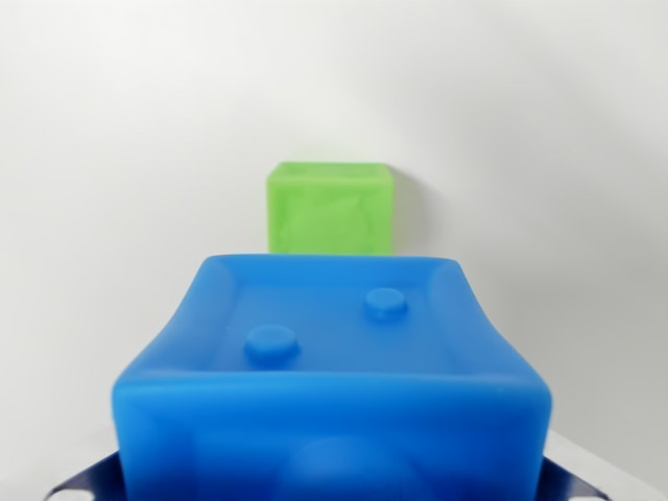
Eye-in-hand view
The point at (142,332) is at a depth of 29.2 centimetres.
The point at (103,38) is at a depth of 25.1 centimetres.
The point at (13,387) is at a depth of 30.1 centimetres.
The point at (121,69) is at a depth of 25.5 centimetres.
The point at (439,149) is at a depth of 26.6 centimetres.
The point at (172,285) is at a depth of 28.5 centimetres.
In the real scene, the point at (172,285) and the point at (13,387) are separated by 11.3 centimetres, point to point.
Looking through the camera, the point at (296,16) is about 24.9 centimetres away.
